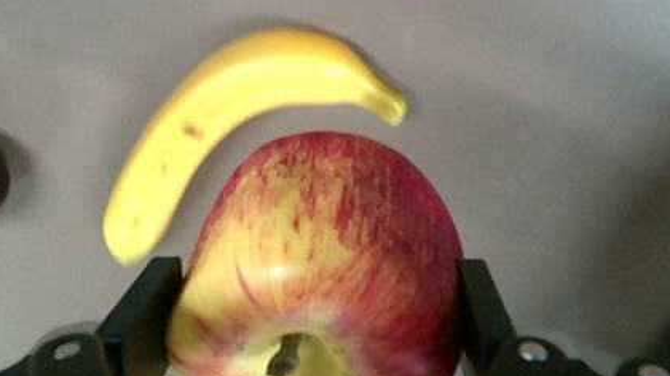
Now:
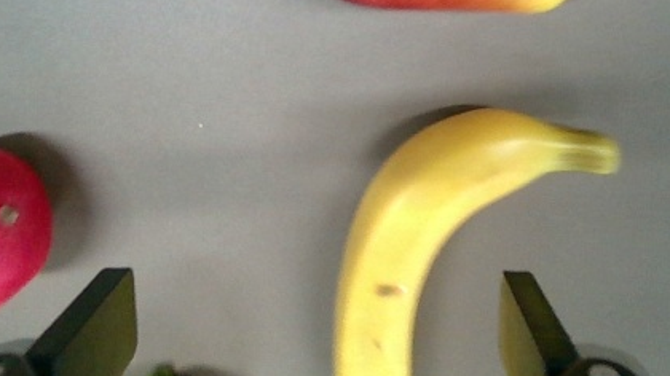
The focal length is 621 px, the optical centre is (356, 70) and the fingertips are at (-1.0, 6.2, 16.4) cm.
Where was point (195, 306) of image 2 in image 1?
[23, 81]
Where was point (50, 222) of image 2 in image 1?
out of view
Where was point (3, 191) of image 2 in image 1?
out of view
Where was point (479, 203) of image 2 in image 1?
[293, 99]
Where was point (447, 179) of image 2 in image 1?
[278, 69]
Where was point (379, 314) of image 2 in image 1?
[177, 147]
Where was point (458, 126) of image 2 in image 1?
[305, 37]
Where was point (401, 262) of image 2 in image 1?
[213, 115]
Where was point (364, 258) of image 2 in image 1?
[186, 100]
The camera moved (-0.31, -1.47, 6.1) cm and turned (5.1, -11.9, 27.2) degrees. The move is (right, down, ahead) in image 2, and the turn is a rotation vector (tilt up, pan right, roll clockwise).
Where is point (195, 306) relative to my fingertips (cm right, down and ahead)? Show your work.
Same point in image 1: (23, 81)
Lens distortion: small
With the camera's turn undone = (23, 81) rotated by (-5.1, 11.9, -27.2) degrees = (217, 245)
Shift in y = 245 - 306 = -61 px
Pixels from centre = 245 - 70 = 175 px
Depth = (focal length * move down - pixels from centre * move ahead) / shift = (621 * (-1.47) - 175 * 6.1) / (-61) = (-912.87 - 1067.5) / (-61) = -1980.37 / (-61) = 32.5 cm
Right of the camera ~ -8.5 cm
Down from the camera ~ 12.5 cm
Offset = (right, down, depth) - fingertips = (-8.5, 12.5, 32.5) - (-1.0, 6.2, 16.4) = (-7.5, 6.3, 16.1) cm
Between the fingers? no
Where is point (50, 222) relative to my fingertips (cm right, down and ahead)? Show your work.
Same point in image 1: out of view, so can't triangulate
Estimated depth ~ 29.4 cm
Right of the camera ~ -14.6 cm
Down from the camera ~ 7.3 cm
Offset = (right, down, depth) - fingertips = (-14.6, 7.3, 29.4) - (-1.0, 6.2, 16.4) = (-13.6, 1.1, 13.0) cm
Between the fingers? no
